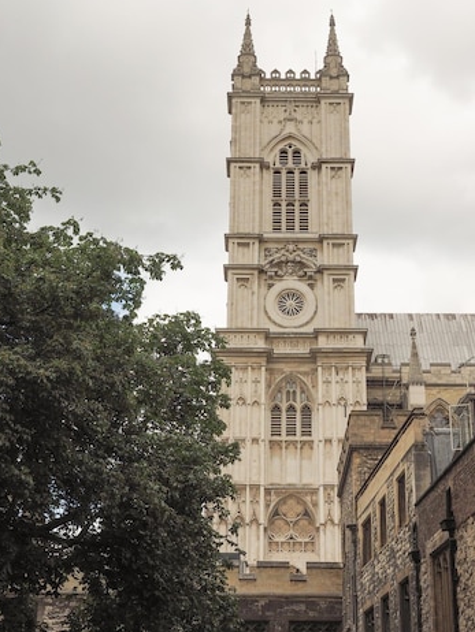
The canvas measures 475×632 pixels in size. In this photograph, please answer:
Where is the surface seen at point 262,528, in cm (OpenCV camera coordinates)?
(136, 1169, 5626)

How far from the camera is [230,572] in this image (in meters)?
34.0

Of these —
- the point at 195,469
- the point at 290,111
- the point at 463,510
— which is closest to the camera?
the point at 463,510

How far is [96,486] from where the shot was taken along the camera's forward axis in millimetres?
17791

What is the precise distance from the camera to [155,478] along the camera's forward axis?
757 inches

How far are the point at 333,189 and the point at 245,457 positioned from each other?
61.5 ft

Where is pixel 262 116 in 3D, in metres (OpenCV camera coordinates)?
(1.65, -13.38, 68.42)

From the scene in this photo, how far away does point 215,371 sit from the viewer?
2285 centimetres

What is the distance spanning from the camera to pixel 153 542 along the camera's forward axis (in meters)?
18.7

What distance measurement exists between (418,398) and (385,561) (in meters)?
32.8

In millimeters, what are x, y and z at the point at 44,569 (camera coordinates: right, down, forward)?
(-3445, 4535, 18442)

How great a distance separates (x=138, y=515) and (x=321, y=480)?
131 ft

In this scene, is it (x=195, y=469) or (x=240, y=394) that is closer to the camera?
(x=195, y=469)

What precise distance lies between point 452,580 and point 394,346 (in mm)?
52142

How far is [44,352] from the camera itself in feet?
56.5

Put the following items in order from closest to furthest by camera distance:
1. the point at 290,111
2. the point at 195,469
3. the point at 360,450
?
the point at 195,469, the point at 360,450, the point at 290,111

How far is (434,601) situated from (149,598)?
537cm

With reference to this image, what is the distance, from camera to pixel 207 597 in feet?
68.5

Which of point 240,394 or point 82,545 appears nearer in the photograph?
point 82,545

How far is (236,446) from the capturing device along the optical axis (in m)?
23.1

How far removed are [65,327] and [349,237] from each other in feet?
155

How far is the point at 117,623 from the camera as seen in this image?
19801 millimetres

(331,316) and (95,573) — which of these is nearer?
(95,573)
